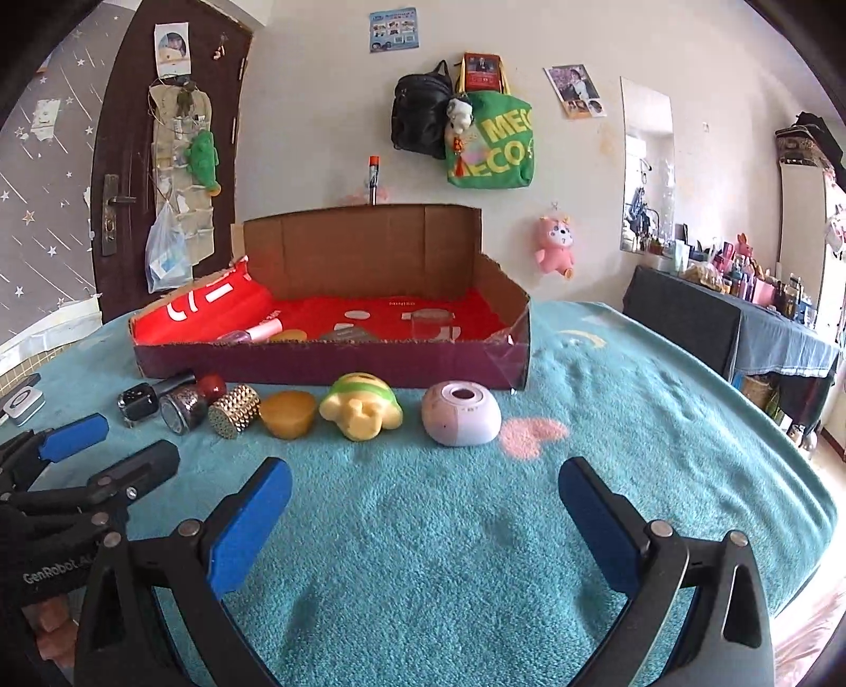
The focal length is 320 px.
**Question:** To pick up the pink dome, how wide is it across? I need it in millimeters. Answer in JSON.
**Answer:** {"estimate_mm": 46}

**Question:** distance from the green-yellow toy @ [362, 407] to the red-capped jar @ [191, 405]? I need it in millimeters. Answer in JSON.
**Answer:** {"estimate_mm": 124}

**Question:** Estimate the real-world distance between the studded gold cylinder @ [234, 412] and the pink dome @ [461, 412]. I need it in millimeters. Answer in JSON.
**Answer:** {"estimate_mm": 135}

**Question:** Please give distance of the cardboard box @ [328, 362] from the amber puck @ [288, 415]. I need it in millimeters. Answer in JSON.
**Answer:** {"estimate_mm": 54}

